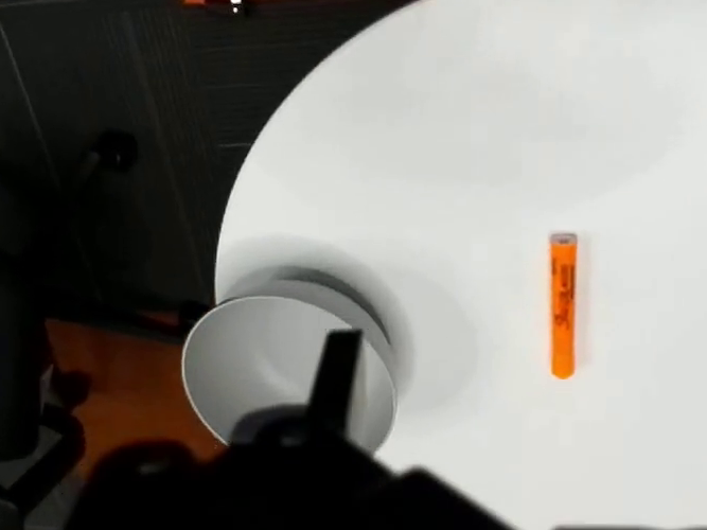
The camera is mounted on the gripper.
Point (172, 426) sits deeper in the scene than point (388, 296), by 1.12 m.
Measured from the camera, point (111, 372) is 1.71 m away.
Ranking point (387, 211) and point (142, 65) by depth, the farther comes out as point (142, 65).
